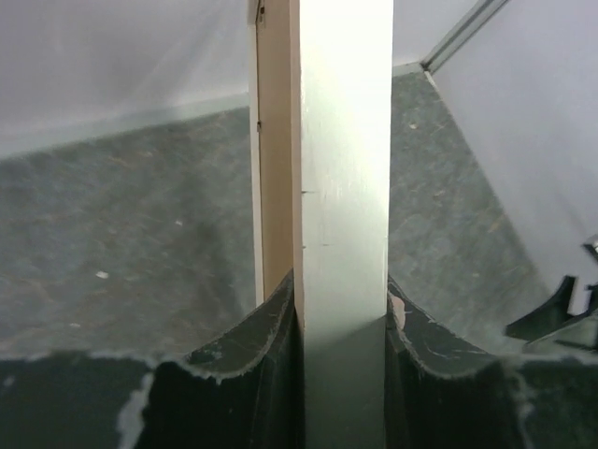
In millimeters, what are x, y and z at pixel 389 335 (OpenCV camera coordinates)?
(20, 24, 88)

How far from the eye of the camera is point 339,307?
0.096 meters

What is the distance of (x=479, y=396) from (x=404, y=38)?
28.21 inches

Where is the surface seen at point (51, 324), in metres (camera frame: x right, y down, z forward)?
(-0.240, 0.098, 0.423)

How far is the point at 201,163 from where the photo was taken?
1.745 feet

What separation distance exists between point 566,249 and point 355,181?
0.754 meters

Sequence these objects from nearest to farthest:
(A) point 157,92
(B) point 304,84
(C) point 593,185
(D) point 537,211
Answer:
(B) point 304,84 → (A) point 157,92 → (C) point 593,185 → (D) point 537,211

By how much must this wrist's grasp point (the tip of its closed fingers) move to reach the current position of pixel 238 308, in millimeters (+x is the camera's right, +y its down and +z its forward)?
(-85, 80, 342)

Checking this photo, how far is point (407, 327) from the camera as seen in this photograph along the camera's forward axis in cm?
8.7

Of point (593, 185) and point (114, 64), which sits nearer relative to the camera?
point (114, 64)

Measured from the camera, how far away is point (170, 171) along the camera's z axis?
51.4 cm

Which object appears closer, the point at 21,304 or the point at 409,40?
the point at 21,304

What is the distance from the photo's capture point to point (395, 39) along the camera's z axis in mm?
646

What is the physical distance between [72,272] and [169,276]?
9.3 cm

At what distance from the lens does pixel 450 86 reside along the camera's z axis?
76.8 centimetres

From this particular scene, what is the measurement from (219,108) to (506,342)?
57.1 centimetres

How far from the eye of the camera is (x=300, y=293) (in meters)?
0.098

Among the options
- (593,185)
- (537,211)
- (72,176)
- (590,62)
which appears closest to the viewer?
(72,176)

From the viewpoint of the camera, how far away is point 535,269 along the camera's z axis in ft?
2.314

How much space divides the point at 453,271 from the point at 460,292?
34mm

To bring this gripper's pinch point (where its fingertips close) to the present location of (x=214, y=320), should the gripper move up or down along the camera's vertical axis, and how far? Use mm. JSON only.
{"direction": "down", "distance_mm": 91}

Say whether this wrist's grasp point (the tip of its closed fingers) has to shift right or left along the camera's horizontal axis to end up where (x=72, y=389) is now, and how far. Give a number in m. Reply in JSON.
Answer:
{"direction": "left", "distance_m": 0.033}

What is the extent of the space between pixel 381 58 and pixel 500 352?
0.654 m

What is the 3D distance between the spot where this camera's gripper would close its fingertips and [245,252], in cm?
37.5

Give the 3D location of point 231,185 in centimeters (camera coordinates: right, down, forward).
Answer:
(-8.6, -5.0, 53.7)

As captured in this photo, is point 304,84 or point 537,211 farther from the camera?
point 537,211

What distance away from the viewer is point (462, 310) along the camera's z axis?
611 mm
